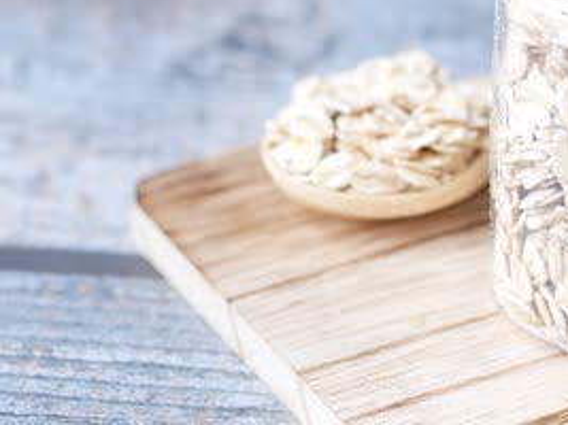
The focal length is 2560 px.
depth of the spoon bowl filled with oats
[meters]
0.581 metres
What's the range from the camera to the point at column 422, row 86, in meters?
0.596 metres
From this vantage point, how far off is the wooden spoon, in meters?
0.575 metres
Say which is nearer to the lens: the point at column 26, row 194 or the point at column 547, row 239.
the point at column 547, row 239
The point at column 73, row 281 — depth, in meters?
0.586 metres
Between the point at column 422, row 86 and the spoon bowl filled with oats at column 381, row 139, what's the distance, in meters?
0.021 metres
